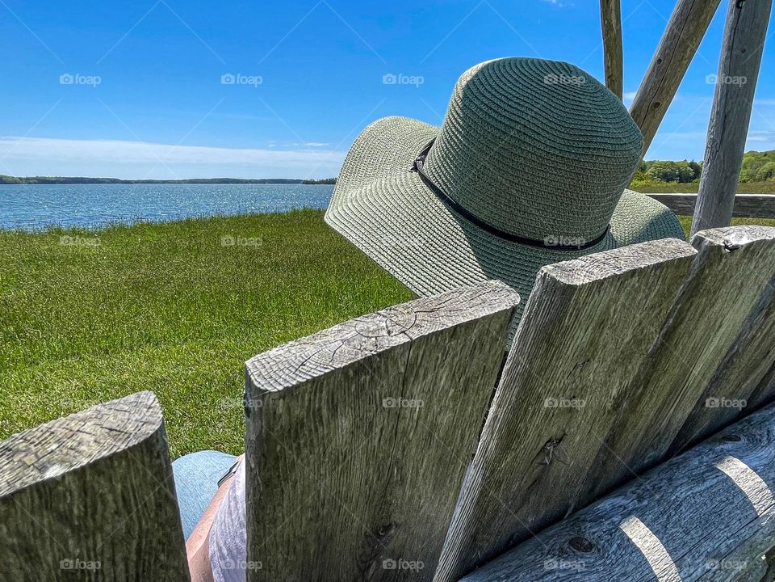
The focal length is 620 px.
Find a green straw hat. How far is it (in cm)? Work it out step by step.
Pixel: (497, 182)
Edges: (325, 216), (640, 150)
Size in the image = √((640 - 325)² + (216 - 150)²) = 322 px
Physical size ≈ 33.1 cm
Distance = focal length × physical size / size in the image = 620 × 33.1 / 322 = 63.7 cm
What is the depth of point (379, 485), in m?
0.358
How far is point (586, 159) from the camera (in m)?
0.606
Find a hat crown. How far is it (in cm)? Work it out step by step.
Pixel: (535, 149)
Edges: (443, 124), (632, 173)
Size in the image = √((632 - 443)² + (173 - 124)²) = 195 px
Physical size ≈ 19.6 cm
Distance = focal length × physical size / size in the image = 620 × 19.6 / 195 = 62.3 cm
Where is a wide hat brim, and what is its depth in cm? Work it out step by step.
Pixel: (441, 231)
Edges: (333, 197), (681, 236)
Size in the image = √((681 - 333)² + (236 - 197)²) = 350 px
Physical size ≈ 38.0 cm
Distance = focal length × physical size / size in the image = 620 × 38.0 / 350 = 67.3 cm
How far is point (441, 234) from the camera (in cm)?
64.9
